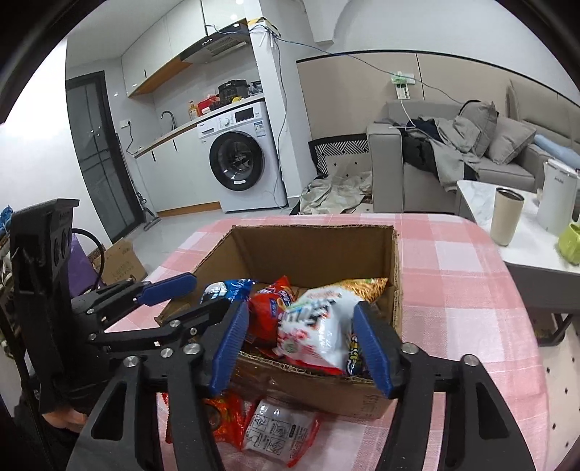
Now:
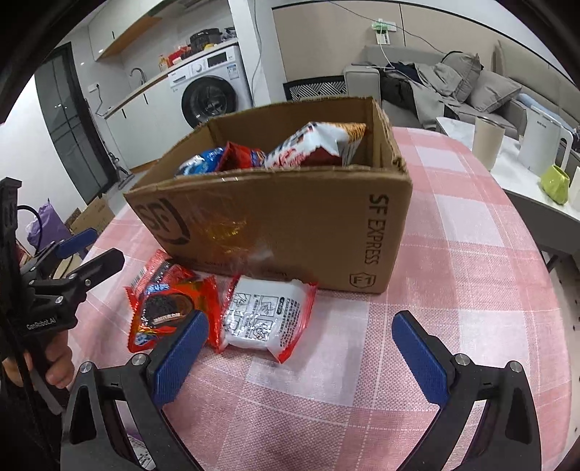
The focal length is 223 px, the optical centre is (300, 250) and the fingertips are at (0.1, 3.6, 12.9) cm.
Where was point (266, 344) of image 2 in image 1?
[279, 456]
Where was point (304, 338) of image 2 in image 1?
[310, 449]
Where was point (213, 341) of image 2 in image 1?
[237, 443]
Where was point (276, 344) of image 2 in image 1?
[286, 457]
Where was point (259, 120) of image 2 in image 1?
[283, 239]
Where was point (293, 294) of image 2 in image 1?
[303, 422]
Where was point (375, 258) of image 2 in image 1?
[369, 410]
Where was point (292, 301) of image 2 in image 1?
[302, 428]
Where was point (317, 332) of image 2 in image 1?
[320, 446]
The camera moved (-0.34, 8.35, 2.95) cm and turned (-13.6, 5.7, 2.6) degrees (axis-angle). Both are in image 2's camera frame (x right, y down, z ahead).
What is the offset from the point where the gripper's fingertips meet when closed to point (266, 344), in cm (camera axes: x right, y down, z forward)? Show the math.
Match in image 1: (279, 456)
Lens distortion: too large to triangulate
Estimated depth: about 14.1 cm
Right of the camera: about -2.3 cm
Down from the camera: about 6.3 cm
From the fingertips = (right, down, depth) - fingertips = (-2.3, 6.3, 14.1) - (0.1, 3.6, 12.9) = (-2.4, 2.7, 1.2) cm
Between the fingers? no
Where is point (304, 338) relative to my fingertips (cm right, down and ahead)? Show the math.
Match in image 1: (310, 449)
Lens distortion: too large to triangulate
Estimated depth: about 16.2 cm
Right of the camera: about 0.3 cm
Down from the camera: about 6.8 cm
From the fingertips = (right, down, depth) - fingertips = (0.3, 6.8, 16.2) - (0.1, 3.6, 12.9) = (0.2, 3.2, 3.3) cm
Between the fingers? no
